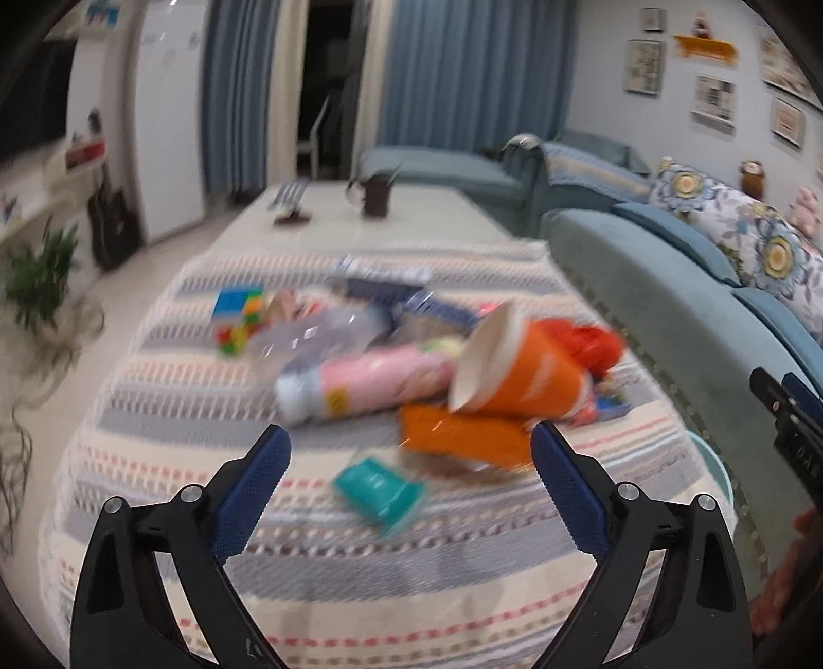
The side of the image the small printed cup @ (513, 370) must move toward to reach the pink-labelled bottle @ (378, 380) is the left.
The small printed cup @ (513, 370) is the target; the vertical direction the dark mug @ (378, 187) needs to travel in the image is down.
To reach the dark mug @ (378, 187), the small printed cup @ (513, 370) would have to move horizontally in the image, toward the left.
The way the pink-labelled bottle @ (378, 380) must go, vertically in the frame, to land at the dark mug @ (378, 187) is up.
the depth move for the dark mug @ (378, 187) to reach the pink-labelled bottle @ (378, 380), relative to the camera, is closer
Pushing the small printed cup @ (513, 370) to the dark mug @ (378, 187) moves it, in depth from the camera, farther
